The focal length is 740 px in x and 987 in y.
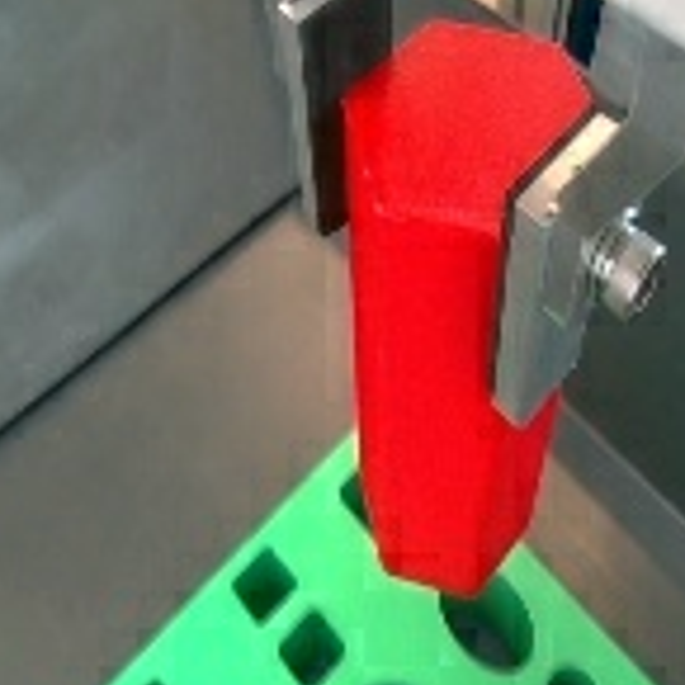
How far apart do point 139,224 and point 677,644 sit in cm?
42.6

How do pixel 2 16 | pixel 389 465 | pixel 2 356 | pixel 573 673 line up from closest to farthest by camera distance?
pixel 389 465 → pixel 573 673 → pixel 2 16 → pixel 2 356

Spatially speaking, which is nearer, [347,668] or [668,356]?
[347,668]

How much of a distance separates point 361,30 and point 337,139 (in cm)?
1.5

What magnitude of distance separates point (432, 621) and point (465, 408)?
0.25m

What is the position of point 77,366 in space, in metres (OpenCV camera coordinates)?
(-0.191, 0.014, 0.547)

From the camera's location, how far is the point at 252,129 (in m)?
0.60

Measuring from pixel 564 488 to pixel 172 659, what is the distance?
0.25m

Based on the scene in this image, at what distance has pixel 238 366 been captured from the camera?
1.761ft

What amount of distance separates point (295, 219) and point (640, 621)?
350 millimetres

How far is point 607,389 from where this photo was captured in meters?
0.46

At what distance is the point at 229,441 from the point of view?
1.656 ft

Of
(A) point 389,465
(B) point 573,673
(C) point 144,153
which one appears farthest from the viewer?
(C) point 144,153

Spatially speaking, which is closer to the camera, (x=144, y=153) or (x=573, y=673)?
(x=573, y=673)

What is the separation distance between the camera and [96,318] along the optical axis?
55.0 centimetres

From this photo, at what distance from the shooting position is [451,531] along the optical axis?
0.17 metres

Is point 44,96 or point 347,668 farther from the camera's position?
point 44,96

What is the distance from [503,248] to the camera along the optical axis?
12.0 centimetres

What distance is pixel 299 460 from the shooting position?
1.613 ft

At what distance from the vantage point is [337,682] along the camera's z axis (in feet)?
1.19

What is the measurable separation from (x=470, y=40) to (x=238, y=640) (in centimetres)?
29.1

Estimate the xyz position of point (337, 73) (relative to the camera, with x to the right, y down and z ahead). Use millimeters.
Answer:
(-1, -37, 140)

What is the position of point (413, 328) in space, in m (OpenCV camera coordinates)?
(0.013, -0.002, 0.135)
